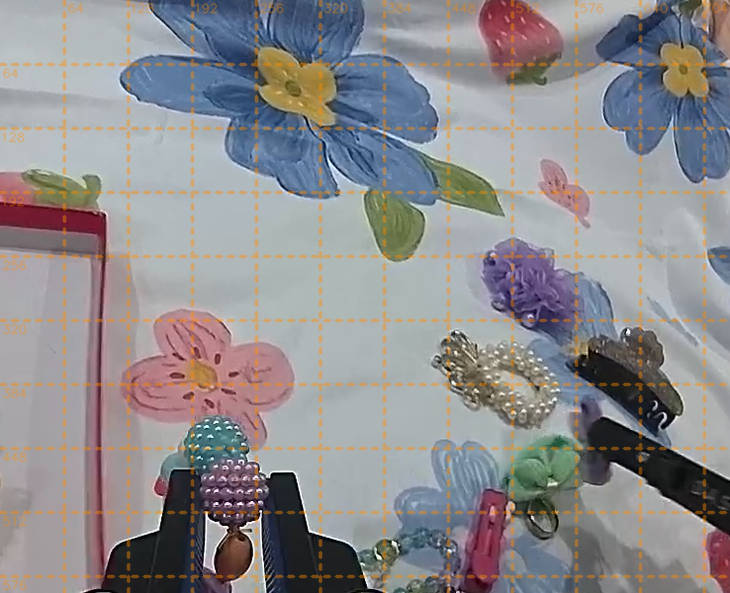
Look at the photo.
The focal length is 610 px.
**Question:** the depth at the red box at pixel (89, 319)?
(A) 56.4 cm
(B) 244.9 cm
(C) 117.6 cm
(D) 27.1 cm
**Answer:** (D) 27.1 cm

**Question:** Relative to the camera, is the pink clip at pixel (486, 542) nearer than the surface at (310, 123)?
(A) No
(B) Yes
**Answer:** (B) Yes

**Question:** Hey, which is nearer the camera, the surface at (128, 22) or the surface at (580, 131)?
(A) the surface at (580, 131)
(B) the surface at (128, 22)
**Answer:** (B) the surface at (128, 22)

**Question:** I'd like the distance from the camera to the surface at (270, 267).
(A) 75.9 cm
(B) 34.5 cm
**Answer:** (B) 34.5 cm

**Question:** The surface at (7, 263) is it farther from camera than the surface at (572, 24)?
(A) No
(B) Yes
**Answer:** (A) No

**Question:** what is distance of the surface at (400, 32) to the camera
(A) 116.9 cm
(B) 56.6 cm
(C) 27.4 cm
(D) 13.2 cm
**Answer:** (B) 56.6 cm

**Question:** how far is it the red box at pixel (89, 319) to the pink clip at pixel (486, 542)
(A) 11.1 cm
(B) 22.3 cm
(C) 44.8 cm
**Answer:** (B) 22.3 cm

